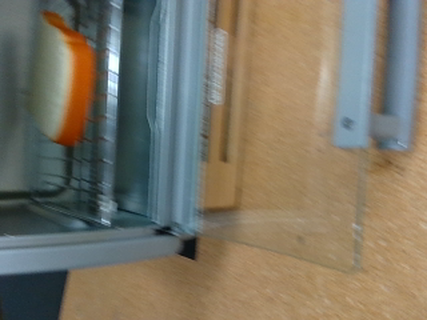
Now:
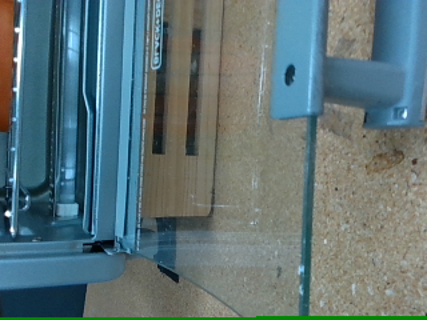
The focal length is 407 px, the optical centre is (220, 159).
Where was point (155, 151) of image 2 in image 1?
[205, 160]
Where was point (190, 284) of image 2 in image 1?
[210, 258]
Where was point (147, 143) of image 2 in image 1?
[200, 153]
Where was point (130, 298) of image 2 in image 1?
[133, 280]
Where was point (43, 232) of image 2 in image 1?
[116, 223]
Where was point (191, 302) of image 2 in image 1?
[211, 272]
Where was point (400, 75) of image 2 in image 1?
[397, 122]
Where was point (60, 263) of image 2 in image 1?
[140, 243]
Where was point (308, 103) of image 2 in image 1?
[360, 139]
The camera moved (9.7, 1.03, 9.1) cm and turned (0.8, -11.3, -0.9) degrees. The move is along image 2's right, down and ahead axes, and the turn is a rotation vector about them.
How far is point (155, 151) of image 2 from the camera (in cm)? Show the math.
Match in image 1: (205, 160)
Lens distortion: small
With the camera's turn undone = (205, 160) rotated by (-0.8, 11.3, 0.9) degrees = (286, 166)
Parallax in x = 286 - 155 = 131 px
Pixels from centre = 286 - 220 = 66 px
Depth = (focal length * move right - pixels from centre * move ahead) / parallax = (407 * 9.7 - 66 * 9.1) / 131 = (3947.9 - 600.6) / 131 = 3347.3 / 131 = 25.6 cm
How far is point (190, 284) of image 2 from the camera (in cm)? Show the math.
Match in image 1: (210, 258)
Lens distortion: small
With the camera's turn undone = (210, 258) rotated by (-0.8, 11.3, 0.9) degrees = (289, 266)
Parallax in x = 289 - 190 = 99 px
Pixels from centre = 289 - 220 = 69 px
Depth = (focal length * move right - pixels from centre * move ahead) / parallax = (407 * 9.7 - 69 * 9.1) / 99 = (3947.9 - 627.9) / 99 = 3320 / 99 = 33.5 cm
